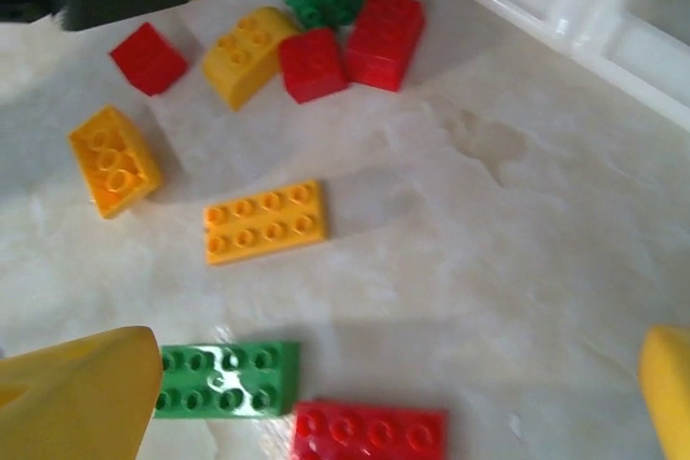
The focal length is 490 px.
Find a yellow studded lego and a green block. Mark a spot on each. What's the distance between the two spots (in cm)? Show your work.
Yellow studded lego: at (286, 218), depth ≈ 24.8 cm
Green block: at (211, 379), depth ≈ 21.8 cm
Gap in the image plane ≈ 7.5 cm
Depth gap = 24.8 - 21.8 = 3.0 cm
Total distance = sqrt(gap in the image plane^2 + depth gap^2) = sqrt(7.5^2 + 3.0^2) = 8.1 cm
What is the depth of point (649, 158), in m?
0.23
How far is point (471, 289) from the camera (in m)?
0.23
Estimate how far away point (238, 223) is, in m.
0.25
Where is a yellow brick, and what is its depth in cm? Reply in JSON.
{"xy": [117, 164], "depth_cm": 27.0}
